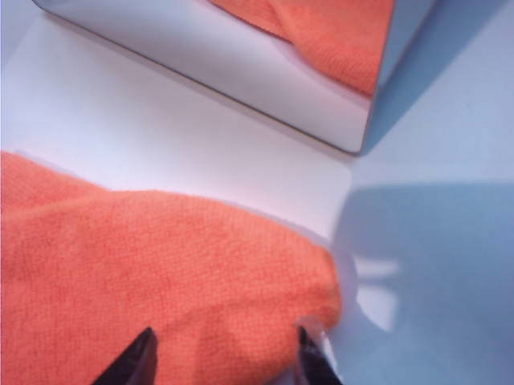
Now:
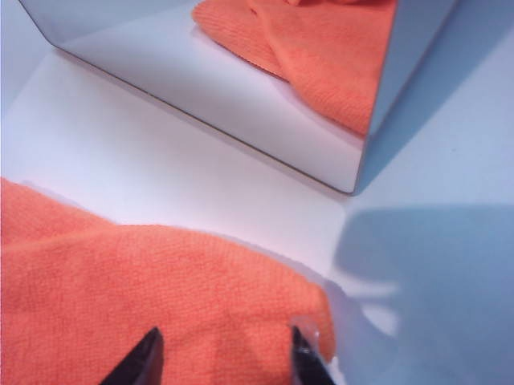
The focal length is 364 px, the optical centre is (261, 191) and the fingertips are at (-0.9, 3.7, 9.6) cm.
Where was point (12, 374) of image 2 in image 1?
[10, 343]
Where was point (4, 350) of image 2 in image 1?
[2, 320]
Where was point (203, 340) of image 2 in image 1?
[204, 305]
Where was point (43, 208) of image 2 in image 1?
[36, 176]
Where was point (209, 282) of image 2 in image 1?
[208, 247]
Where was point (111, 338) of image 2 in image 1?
[109, 306]
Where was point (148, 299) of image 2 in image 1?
[147, 266]
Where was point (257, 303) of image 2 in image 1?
[259, 266]
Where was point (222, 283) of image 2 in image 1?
[222, 248]
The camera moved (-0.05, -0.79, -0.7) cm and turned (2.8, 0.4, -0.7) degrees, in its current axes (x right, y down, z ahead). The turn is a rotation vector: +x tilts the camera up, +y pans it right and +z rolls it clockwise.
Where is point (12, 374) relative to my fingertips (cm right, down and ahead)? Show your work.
In image 1: (10, 343)
Lens distortion: small
With the camera's turn undone = (10, 343) rotated by (-2.8, -0.4, 0.7) degrees = (-1, 362)
Disparity in x = -1 - 12 = -13 px
Pixels from centre = -1 - 261 = -262 px
Depth = (focal length · move right - pixels from centre · move ahead) / disparity = (364 · (-0.05) - (-262) · (-0.7)) / (-13) = (-18.2 - 183.4) / (-13) = -201.6 / (-13) = 15.5 cm
Right of the camera = (x - centre x) · depth / focal length = (12 - 261) · 15.5 / 364 = -10.6 cm
Down from the camera = (y - centre y) · depth / focal length = (374 - 191) · 15.5 / 364 = 7.8 cm
From the fingertips = (right, down, depth) - fingertips = (-10.6, 7.8, 15.5) - (-0.9, 3.7, 9.6) = (-9.7, 4.1, 5.9) cm
Would the fingertips close on that exact spot? no
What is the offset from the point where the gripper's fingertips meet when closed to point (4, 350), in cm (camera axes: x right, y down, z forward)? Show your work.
In image 1: (2, 320)
Lens distortion: small, but the point shifts too little to triangulate reliably
Estimated depth ≈ 15.1 cm
Right of the camera = (x - centre x) · depth / focal length = (4 - 261) · 15.1 / 364 = -10.7 cm
Down from the camera = (y - centre y) · depth / focal length = (350 - 191) · 15.1 / 364 = 6.6 cm
From the fingertips = (right, down, depth) - fingertips = (-10.7, 6.6, 15.1) - (-0.9, 3.7, 9.6) = (-9.8, 2.9, 5.5) cm
Would the fingertips close on that exact spot? no
